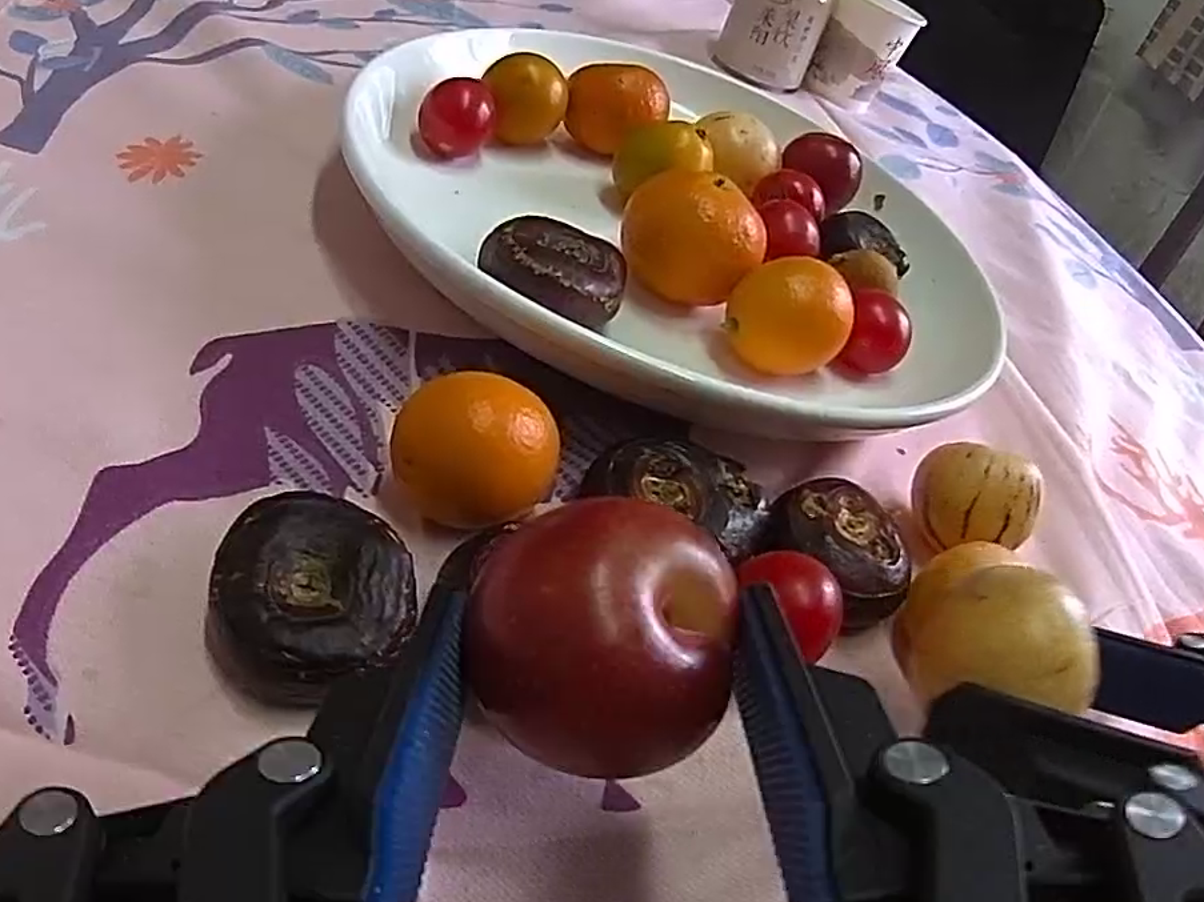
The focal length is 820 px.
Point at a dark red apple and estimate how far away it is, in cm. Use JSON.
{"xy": [599, 676], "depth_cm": 10.0}
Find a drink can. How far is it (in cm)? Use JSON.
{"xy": [775, 16], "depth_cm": 49.0}
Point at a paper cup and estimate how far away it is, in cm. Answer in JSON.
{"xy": [872, 43], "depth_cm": 50.5}
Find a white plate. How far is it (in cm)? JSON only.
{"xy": [679, 383], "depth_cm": 19.3}
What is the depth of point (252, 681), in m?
0.142
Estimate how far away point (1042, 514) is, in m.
0.255
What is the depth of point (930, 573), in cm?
19.1
